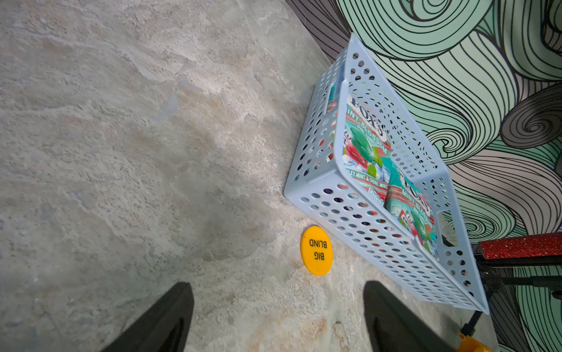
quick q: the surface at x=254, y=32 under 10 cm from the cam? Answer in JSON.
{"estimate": false}

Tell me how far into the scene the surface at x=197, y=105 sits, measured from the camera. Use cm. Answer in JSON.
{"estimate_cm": 18.8}

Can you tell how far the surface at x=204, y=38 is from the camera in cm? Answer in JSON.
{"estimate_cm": 22.1}

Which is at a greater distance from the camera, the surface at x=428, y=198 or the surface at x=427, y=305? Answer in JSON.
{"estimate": "surface at x=428, y=198"}

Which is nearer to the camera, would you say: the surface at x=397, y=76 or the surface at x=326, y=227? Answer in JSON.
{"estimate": "surface at x=326, y=227"}

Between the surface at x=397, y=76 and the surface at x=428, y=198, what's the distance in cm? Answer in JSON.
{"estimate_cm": 25.8}

